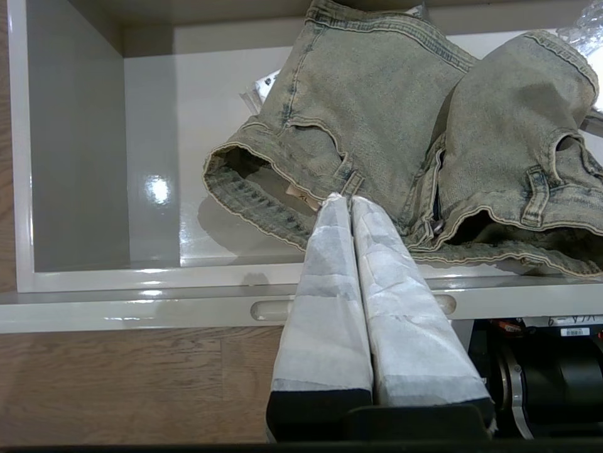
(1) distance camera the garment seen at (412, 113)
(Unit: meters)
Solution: 0.405 m
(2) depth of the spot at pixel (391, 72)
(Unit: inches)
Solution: 15.4 in
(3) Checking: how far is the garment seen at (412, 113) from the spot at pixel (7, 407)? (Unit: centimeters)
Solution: 96.6 cm
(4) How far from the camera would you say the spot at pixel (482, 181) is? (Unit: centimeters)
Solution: 30.8 cm
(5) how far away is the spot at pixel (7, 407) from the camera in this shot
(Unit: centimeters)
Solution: 84.0 cm
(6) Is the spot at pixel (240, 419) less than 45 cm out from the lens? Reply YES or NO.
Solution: NO
